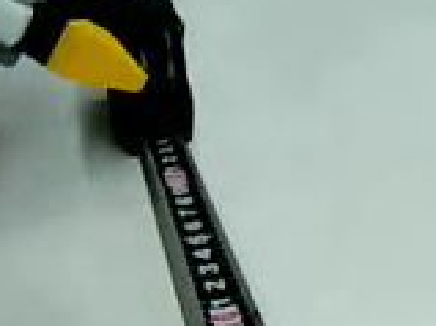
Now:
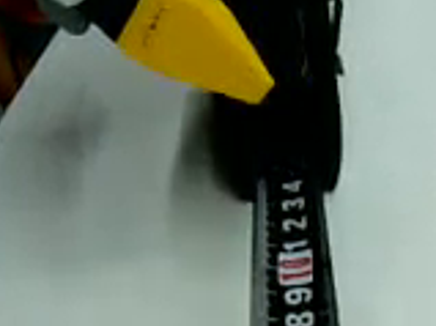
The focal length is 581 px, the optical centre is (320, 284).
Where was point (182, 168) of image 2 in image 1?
[82, 147]
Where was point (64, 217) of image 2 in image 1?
[3, 194]
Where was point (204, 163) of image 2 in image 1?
[99, 139]
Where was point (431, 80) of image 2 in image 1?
[244, 75]
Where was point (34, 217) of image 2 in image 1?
out of view
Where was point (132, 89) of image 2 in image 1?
[28, 112]
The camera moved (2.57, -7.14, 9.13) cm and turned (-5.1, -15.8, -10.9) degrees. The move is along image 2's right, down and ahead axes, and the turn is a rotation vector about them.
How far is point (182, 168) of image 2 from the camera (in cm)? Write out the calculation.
Match in image 1: (82, 147)
Lens distortion: too large to triangulate
Depth by eye ≈ 22.4 cm
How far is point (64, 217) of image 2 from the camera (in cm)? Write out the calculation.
Match in image 1: (3, 194)
Lens distortion: too large to triangulate
Depth by eye ≈ 21.3 cm
